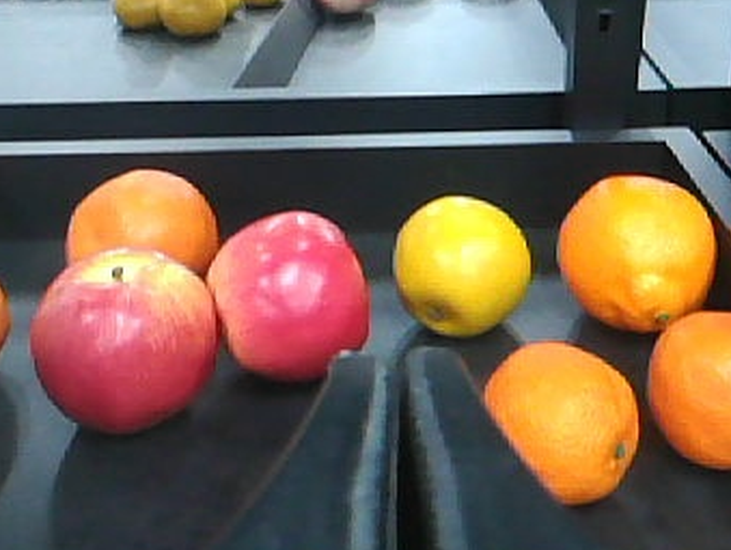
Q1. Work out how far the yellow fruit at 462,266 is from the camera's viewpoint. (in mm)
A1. 620 mm.

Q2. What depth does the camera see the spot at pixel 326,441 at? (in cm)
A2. 9.8 cm.

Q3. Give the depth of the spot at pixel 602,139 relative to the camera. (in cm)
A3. 78.7 cm.

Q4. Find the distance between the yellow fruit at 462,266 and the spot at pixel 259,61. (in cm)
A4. 49.3 cm.

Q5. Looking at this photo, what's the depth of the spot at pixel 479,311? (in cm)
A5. 63.2 cm.

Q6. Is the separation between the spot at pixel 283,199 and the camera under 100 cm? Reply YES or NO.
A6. YES.

